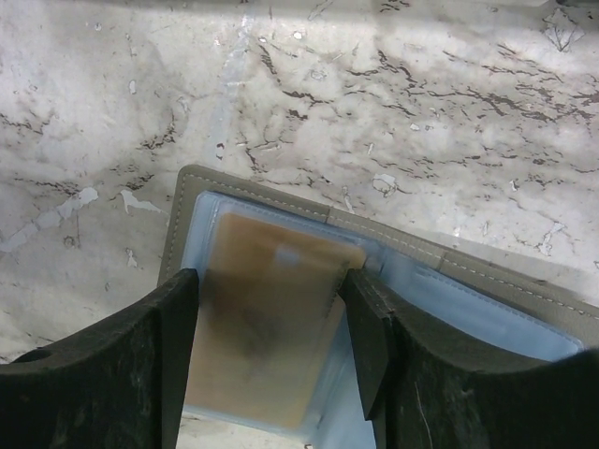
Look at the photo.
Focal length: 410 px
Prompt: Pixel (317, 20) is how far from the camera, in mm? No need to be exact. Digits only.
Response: 132

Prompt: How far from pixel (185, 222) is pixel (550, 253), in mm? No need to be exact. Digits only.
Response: 134

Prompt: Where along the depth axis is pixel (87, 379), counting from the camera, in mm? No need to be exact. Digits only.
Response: 65

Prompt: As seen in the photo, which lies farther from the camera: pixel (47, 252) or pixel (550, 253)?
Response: pixel (47, 252)

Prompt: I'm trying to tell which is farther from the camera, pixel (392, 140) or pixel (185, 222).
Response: pixel (185, 222)

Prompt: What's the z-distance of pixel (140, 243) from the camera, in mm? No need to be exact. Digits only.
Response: 169

